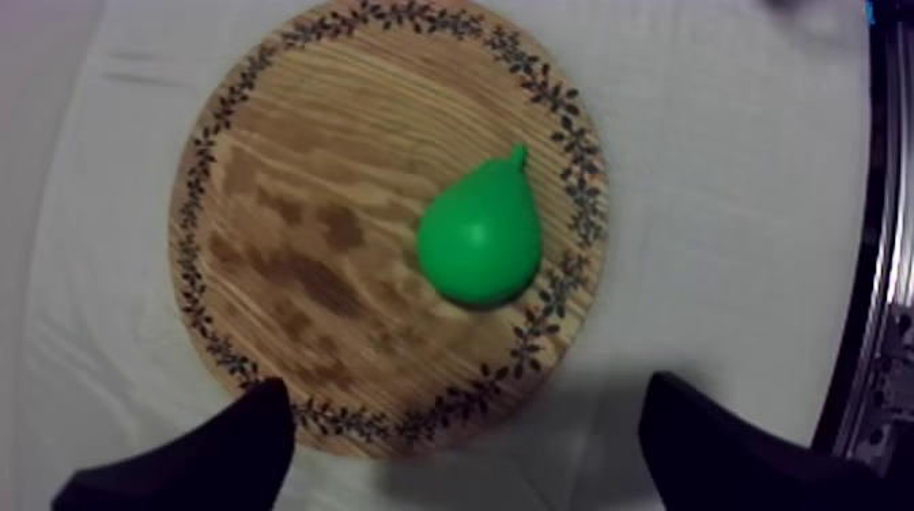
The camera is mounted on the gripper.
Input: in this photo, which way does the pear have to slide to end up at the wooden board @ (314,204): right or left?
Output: Left.
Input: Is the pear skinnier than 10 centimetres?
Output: Yes.
